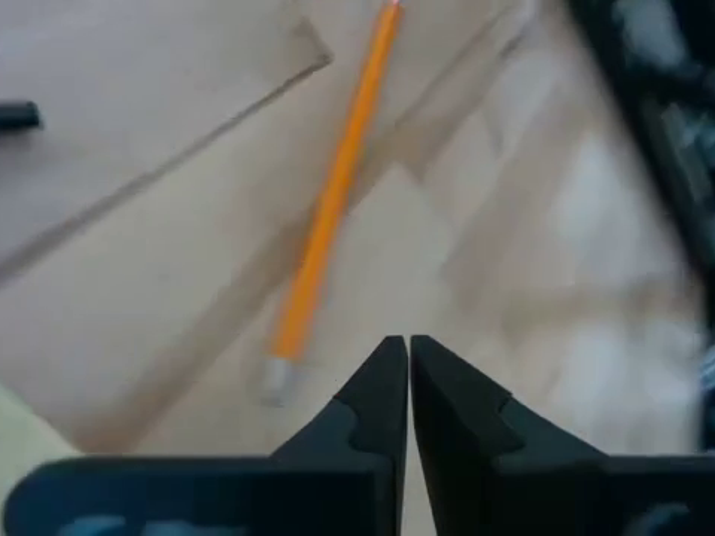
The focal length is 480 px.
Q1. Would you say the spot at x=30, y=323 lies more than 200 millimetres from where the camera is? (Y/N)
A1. N

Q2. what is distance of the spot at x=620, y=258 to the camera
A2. 334 millimetres

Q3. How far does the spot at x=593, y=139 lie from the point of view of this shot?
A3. 353 millimetres

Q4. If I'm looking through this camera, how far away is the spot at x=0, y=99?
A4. 105 millimetres

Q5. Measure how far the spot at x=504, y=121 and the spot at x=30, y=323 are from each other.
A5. 240 millimetres

